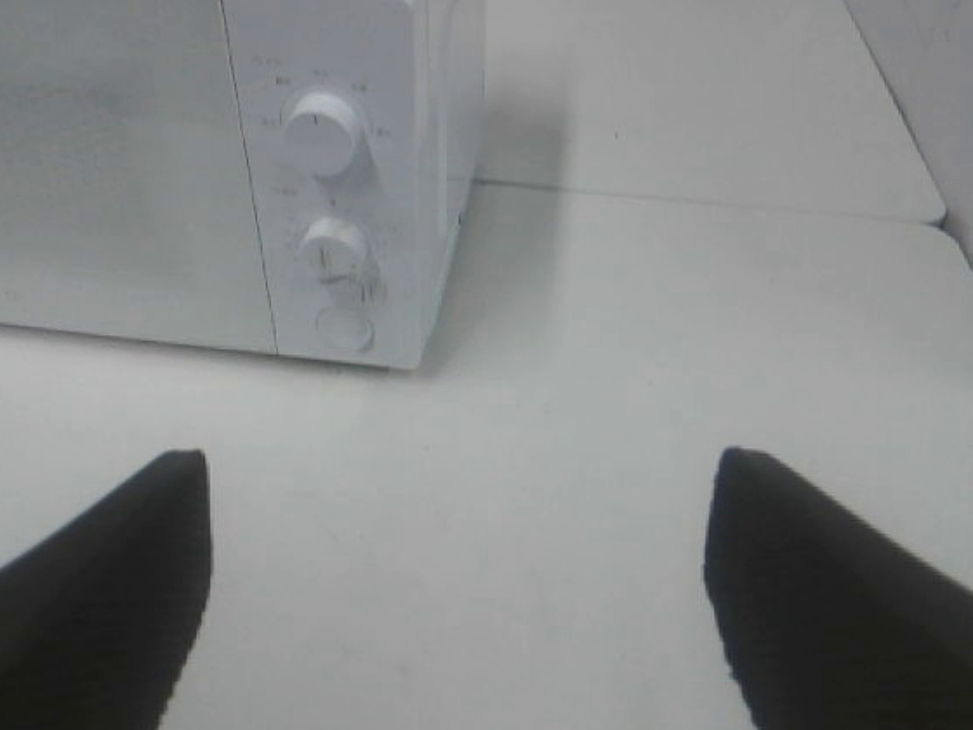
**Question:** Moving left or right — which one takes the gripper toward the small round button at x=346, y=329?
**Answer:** Left.

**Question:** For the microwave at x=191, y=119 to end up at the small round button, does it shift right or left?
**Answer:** Right.

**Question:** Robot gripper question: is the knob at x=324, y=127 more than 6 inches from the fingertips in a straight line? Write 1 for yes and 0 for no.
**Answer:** 1

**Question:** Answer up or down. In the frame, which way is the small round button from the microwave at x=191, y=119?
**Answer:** Down.

